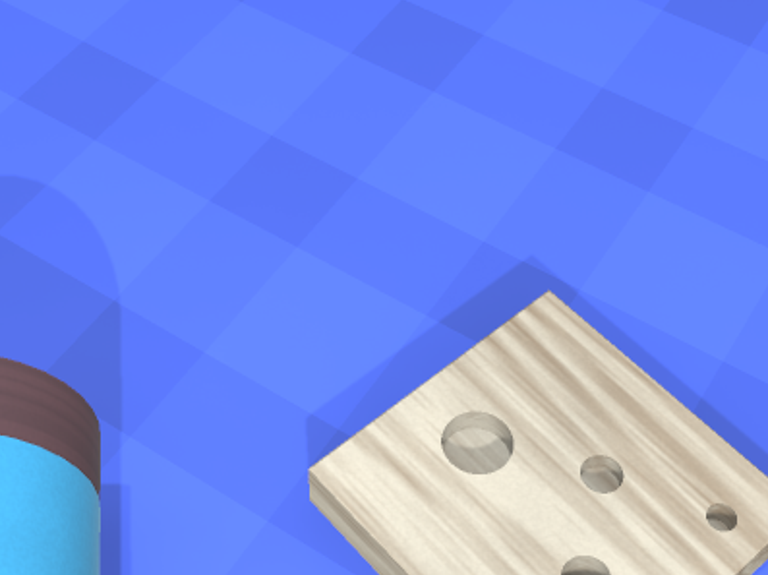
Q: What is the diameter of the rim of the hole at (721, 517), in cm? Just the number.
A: 0.6
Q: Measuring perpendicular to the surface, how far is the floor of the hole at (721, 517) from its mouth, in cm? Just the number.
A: 0.6
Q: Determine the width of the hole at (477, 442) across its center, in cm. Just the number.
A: 1.4
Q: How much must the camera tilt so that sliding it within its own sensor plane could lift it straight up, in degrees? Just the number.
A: 53
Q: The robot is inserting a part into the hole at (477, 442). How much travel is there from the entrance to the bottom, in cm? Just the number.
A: 0.6
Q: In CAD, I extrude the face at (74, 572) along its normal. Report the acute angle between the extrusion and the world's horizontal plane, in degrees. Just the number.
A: 21
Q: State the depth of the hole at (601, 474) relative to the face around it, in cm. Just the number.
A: 0.5
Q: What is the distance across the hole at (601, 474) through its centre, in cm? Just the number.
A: 0.8
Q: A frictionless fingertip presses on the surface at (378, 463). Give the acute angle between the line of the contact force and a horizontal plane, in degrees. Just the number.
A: 90
